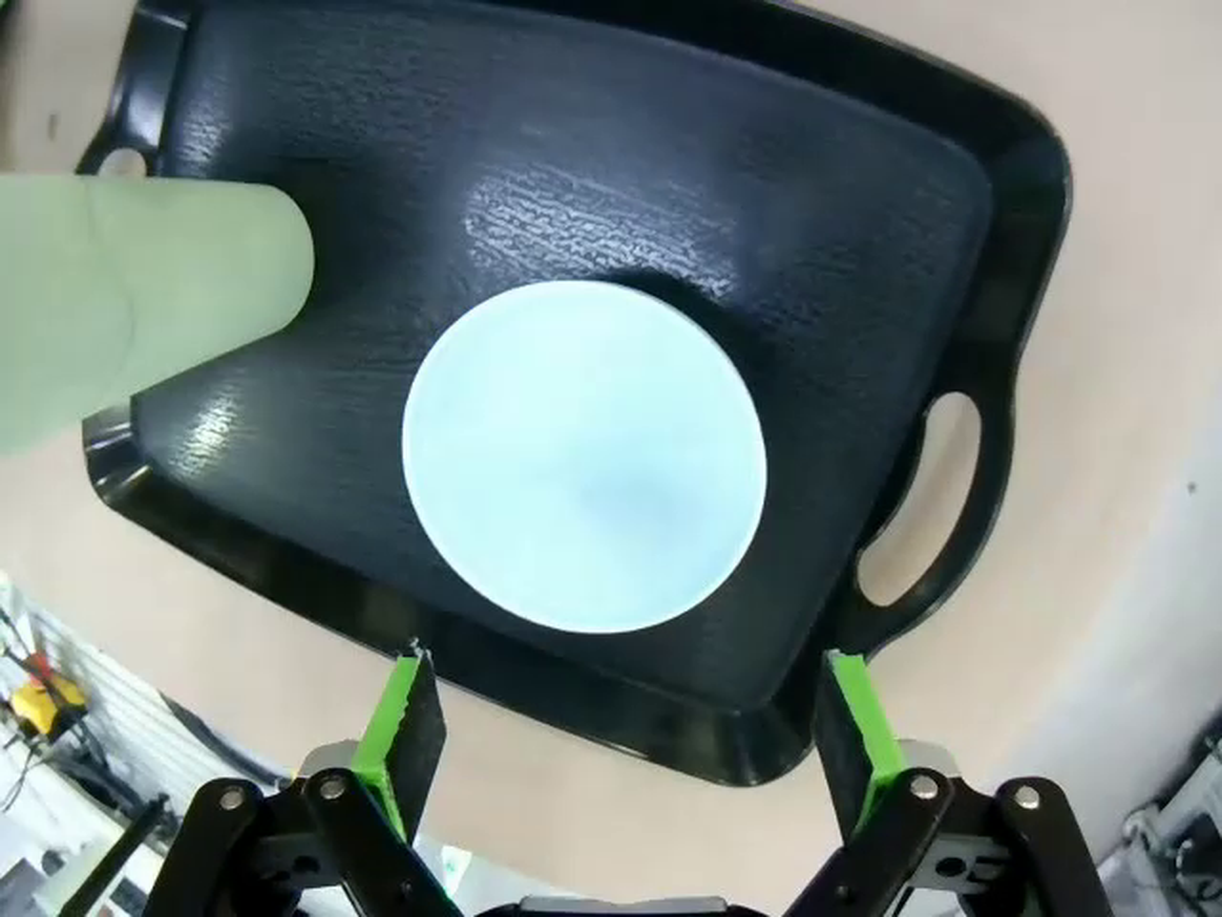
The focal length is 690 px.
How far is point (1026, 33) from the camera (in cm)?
17.8
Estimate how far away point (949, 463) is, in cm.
23.6
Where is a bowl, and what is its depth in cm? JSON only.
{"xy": [583, 455], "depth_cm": 20.5}
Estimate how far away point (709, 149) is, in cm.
21.7
